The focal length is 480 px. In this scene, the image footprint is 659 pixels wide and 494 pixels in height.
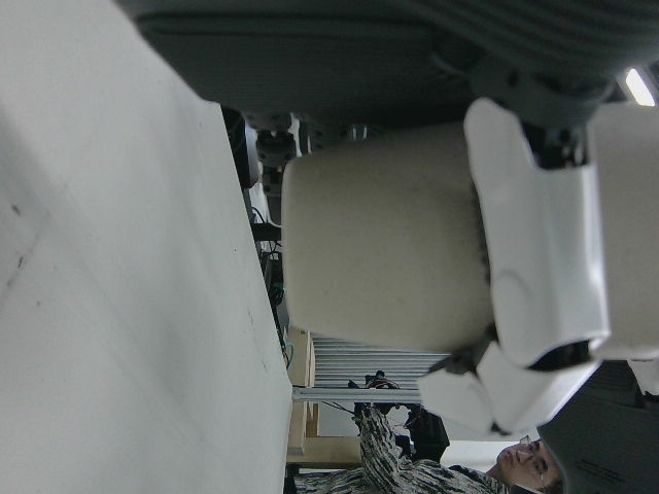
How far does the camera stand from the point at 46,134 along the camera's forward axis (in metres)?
0.287

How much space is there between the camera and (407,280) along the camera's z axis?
10.2 cm

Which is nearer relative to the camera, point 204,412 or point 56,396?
point 56,396

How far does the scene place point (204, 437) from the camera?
592mm

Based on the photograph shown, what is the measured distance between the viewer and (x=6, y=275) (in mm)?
254

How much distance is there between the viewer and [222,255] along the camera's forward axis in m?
0.674

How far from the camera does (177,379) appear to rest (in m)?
0.502

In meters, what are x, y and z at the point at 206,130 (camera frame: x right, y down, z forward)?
(-0.155, -0.143, 0.594)

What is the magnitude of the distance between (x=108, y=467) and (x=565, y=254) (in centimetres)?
38.9

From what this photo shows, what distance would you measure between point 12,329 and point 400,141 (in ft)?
0.827

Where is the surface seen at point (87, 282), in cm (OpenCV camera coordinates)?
(-16.9, 2.6, 33.0)

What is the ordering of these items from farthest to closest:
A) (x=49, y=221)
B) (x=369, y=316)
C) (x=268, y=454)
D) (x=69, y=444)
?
(x=268, y=454) → (x=69, y=444) → (x=49, y=221) → (x=369, y=316)

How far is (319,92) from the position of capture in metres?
0.087

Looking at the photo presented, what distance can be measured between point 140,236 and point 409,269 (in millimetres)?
362

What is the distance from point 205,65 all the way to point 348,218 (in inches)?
1.68

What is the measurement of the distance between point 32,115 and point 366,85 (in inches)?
10.40

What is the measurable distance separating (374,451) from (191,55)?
1488 millimetres

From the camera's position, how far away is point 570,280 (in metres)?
0.075

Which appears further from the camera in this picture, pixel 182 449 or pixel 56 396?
pixel 182 449

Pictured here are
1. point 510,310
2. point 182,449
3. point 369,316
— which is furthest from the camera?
point 182,449

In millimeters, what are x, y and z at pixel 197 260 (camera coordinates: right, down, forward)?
(-158, 19, 561)

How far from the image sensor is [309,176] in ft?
0.364

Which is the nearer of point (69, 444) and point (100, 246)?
point (69, 444)
